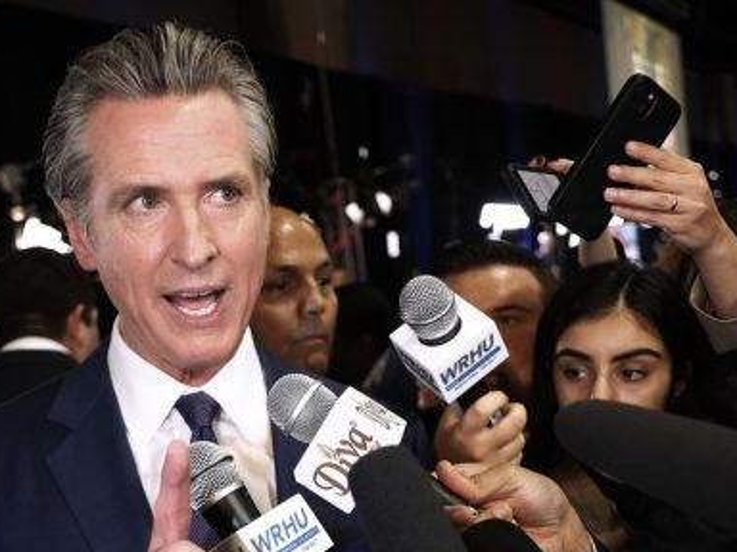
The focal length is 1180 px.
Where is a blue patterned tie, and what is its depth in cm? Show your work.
Pixel: (200, 432)
Edge pixels: (198, 393), (204, 549)
Size in the image = √((204 - 198)² + (549 - 393)²) = 156 px
True size ≈ 15.5 cm
Distance = focal length × true size / size in the image = 1180 × 15.5 / 156 = 117.2 cm
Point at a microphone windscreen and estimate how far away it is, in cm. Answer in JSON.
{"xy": [720, 474], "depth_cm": 64.8}
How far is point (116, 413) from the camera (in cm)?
117.5
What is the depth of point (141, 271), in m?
1.125
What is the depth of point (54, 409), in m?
1.179
